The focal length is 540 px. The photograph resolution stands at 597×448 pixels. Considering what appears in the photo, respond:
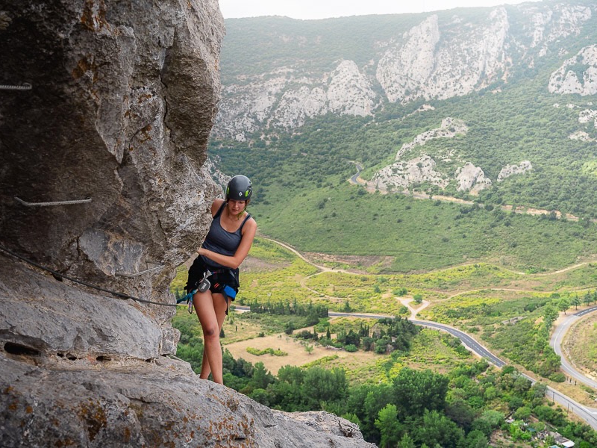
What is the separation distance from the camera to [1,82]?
4.86 meters

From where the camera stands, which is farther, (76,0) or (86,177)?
(86,177)

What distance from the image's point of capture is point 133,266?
24.5ft

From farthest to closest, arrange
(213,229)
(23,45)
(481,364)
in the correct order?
(481,364) > (213,229) > (23,45)

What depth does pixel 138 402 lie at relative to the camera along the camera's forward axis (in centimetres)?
499

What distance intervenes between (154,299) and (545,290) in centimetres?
7366

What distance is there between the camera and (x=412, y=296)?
7515 centimetres

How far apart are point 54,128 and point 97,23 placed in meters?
1.07

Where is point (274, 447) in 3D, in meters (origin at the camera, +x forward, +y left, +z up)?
(6.65, 0.30, -2.73)

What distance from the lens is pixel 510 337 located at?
2377 inches

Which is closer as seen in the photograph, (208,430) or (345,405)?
(208,430)

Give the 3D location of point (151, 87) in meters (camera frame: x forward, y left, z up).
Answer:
(6.37, 1.71, 1.58)

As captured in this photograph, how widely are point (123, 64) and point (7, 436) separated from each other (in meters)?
3.47

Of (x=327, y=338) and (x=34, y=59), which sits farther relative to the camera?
(x=327, y=338)

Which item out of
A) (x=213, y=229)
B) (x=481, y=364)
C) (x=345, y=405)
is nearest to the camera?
(x=213, y=229)

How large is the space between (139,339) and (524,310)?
221 ft

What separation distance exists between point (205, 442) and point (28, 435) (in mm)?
1671

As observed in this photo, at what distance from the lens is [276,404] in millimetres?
36003

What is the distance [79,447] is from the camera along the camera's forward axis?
4.35 m

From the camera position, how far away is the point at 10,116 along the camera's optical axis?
16.7 feet

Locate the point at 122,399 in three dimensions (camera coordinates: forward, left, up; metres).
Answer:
(4.86, 1.56, -1.55)

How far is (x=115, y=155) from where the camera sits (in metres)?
5.99

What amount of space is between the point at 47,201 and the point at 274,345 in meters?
54.6
